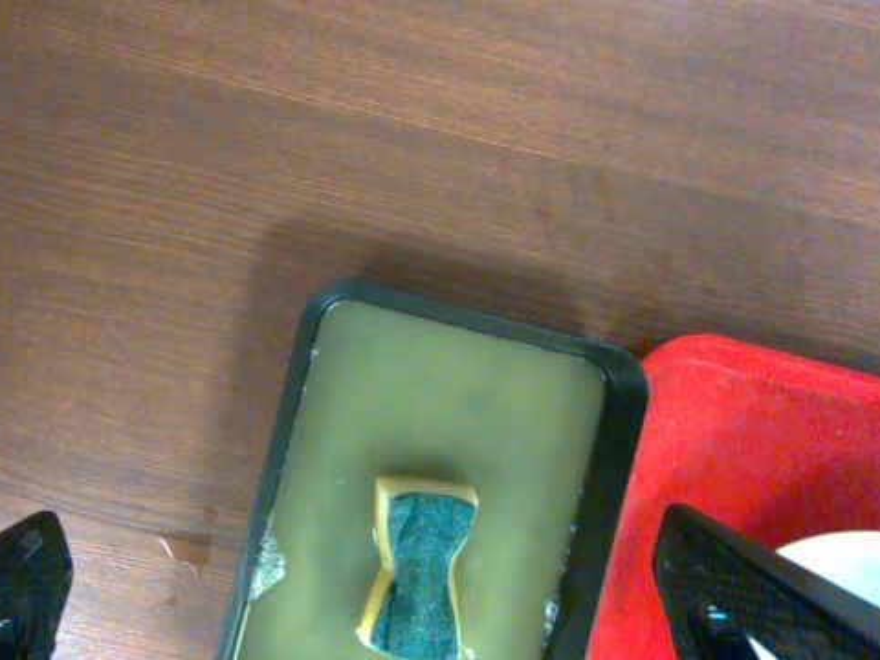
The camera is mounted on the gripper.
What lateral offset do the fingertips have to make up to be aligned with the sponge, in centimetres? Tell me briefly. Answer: Relative to the jaws, the side-to-side position of the sponge is 3.3 centimetres right.
